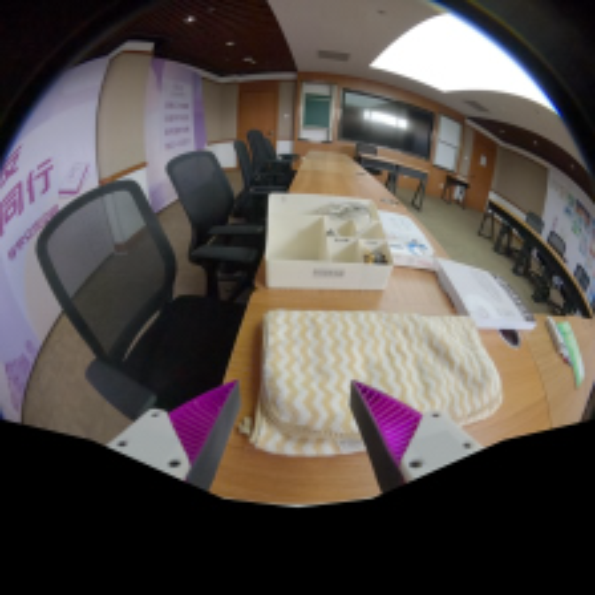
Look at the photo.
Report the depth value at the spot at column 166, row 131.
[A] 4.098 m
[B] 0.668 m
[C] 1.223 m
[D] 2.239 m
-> [D]
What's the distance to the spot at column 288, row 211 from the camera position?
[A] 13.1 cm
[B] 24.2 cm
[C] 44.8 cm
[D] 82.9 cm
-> [C]
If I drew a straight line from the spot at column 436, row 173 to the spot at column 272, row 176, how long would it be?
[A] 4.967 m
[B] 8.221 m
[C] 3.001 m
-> [A]
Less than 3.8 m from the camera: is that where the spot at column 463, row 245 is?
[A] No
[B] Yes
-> [B]
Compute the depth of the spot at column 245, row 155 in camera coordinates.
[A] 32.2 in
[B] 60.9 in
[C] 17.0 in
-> [B]
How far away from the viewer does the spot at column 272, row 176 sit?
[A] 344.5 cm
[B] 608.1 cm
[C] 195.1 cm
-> [C]
